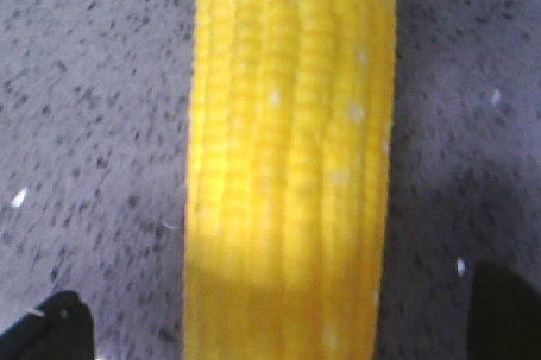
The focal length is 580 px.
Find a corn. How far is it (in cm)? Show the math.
Location: (290, 160)
Endpoints: (186, 179), (388, 188)
Span in pixels = sqrt((388 - 186)^2 + (188 - 179)^2) = 202 px
Actual span ≈ 4.8 cm
Depth = focal length * actual span / span in pixels = 580 * 4.8 / 202 = 13.8 cm
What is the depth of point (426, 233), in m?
0.17
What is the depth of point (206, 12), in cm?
14.1
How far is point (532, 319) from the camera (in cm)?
9.5
